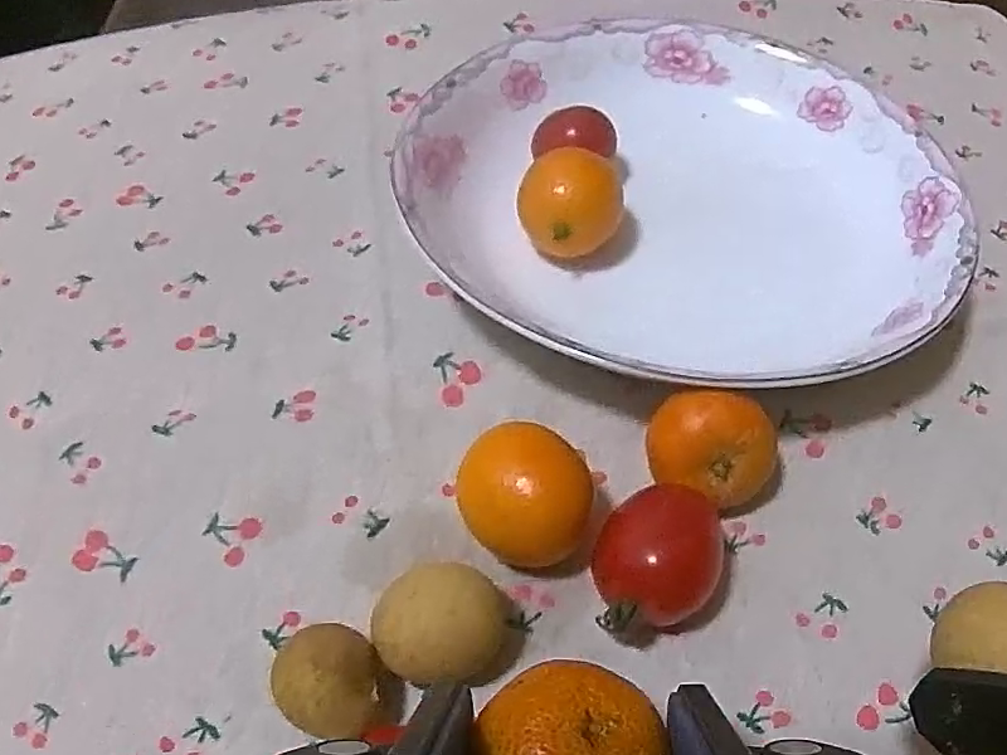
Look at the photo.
[request] If the tan round fruit at (995,626) and the red tomato at (658,556) were both pushed leftward across the camera's view, which of the tan round fruit at (995,626) or the red tomato at (658,556) would be in the lead?
[reply] the red tomato
[request] Which of the two gets the smaller horizontal pixel coordinate, the tan round fruit at (995,626) or the red tomato at (658,556)?
[reply] the red tomato
